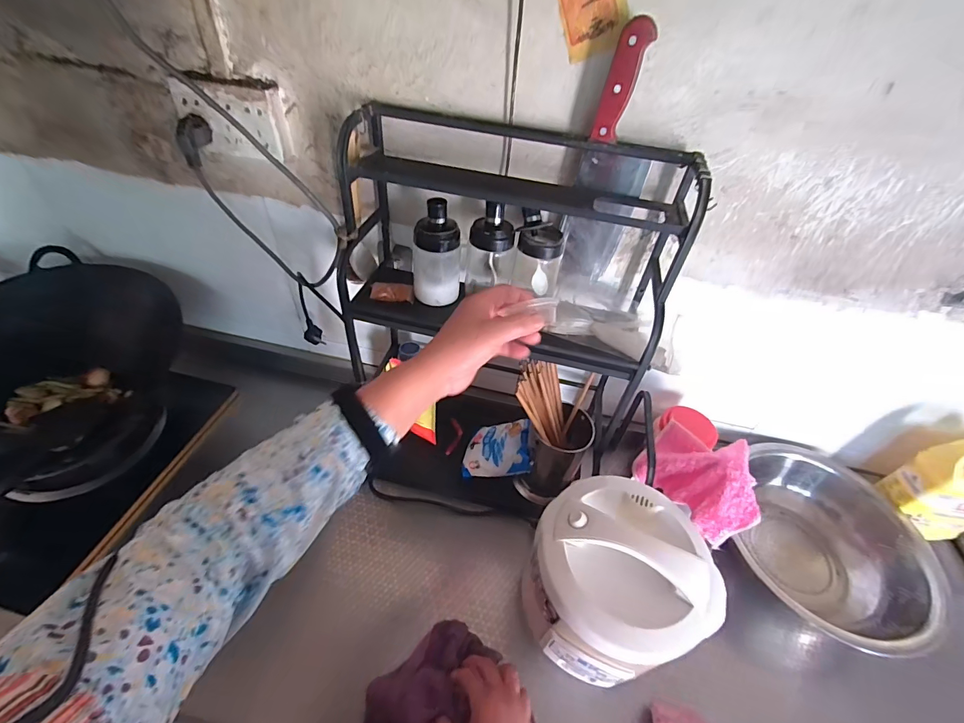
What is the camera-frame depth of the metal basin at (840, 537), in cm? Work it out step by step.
Edges: (750, 446), (941, 637)
Actual size parallel to the image plane ≈ 45.0 cm
Apparent size = √((941 − 750)² + (637 − 446)²) = 270 px
Focal length ≈ 410 px
Depth = focal length × actual size / apparent size = 410 × 45.0 / 270 = 68.3 cm
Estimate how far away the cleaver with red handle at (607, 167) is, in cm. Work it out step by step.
Edges: (654, 20), (574, 274)
Actual size parallel to the image plane ≈ 32.3 cm
Apparent size = √((654 − 574)² + (274 − 20)²) = 266 px
Depth = focal length × actual size / apparent size = 410 × 32.3 / 266 = 49.8 cm
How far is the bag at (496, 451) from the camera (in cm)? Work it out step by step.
Edges: (462, 459), (530, 459)
Actual size parallel to the image plane ≈ 12.1 cm
Apparent size = 530 − 462 = 68 px
Depth = focal length × actual size / apparent size = 410 × 12.1 / 68 = 73.0 cm
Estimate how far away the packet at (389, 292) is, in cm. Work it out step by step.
Edges: (370, 291), (413, 293)
Actual size parallel to the image plane ≈ 6.1 cm
Apparent size = √((413 − 370)² + (293 − 291)²) = 43 px
Depth = focal length × actual size / apparent size = 410 × 6.1 / 43 = 58.2 cm
